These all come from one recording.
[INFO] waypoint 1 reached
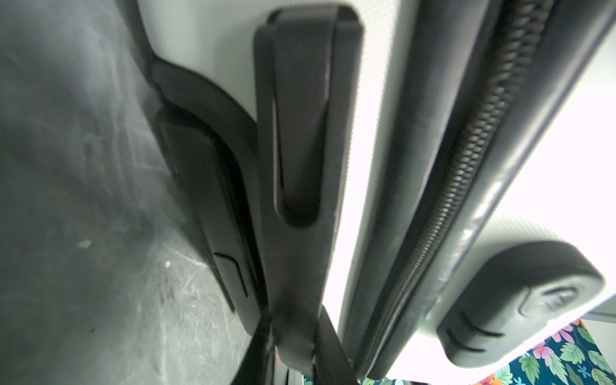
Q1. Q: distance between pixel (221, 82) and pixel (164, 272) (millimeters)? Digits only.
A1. 75

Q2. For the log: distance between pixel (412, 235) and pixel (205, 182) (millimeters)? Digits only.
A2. 74

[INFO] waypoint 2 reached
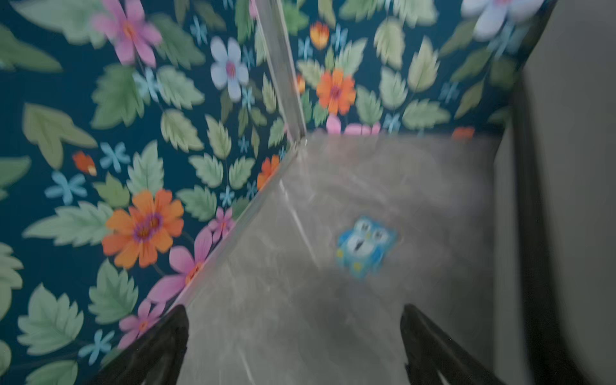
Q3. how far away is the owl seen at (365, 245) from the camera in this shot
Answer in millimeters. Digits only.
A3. 284

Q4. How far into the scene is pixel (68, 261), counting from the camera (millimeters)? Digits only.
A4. 236

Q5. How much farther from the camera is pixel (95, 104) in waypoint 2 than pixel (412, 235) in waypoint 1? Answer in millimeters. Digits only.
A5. 161

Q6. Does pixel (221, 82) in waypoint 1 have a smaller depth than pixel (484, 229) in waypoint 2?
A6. yes

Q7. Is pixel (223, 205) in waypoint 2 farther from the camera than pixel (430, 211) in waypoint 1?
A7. yes

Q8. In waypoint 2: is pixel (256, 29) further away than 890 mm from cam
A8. no

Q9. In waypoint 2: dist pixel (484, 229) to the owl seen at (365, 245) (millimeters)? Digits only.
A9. 142

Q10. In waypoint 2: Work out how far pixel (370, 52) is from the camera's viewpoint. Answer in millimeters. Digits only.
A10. 403

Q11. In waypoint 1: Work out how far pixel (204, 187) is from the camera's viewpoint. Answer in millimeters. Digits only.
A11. 77

